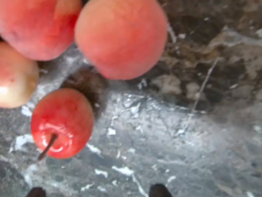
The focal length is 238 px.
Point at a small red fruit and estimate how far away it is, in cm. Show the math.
Pixel: (62, 123)
Endpoints: (30, 124), (93, 123)
Apparent size = √((93 − 30)² + (124 − 123)²) = 63 px
Physical size ≈ 3.3 cm
Depth = focal length × physical size ÷ apparent size = 238 × 3.3 ÷ 63 = 12.5 cm
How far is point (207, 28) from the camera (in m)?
0.116
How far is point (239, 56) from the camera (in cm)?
11.5
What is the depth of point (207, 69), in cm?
12.1
